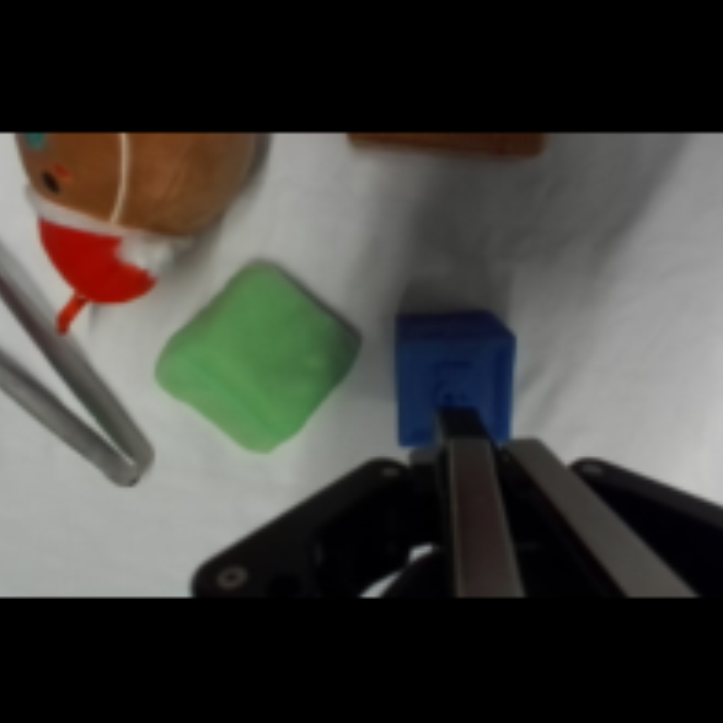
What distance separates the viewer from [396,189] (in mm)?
237

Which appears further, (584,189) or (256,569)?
(584,189)

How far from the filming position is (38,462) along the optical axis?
0.30 metres

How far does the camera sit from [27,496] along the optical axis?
0.31 m

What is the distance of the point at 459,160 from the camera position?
0.23 metres

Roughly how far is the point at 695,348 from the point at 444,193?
17.1 cm

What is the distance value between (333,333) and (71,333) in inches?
6.30

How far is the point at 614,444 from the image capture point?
276 mm

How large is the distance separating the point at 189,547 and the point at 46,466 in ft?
0.36

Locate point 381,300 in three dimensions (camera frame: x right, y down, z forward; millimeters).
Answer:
(12, -35, 256)

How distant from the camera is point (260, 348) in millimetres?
227

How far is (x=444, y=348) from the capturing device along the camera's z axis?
0.21 metres

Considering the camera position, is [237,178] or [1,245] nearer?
[237,178]

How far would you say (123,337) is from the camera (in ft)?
0.89

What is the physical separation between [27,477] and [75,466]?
0.119 feet

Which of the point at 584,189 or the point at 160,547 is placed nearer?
the point at 584,189

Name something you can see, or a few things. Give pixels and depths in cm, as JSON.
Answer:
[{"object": "blue cube", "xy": [455, 374], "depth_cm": 21.3}, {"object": "white table", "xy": [695, 322], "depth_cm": 25.0}]

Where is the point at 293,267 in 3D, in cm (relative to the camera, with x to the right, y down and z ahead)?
(-3.8, -5.3, 25.2)
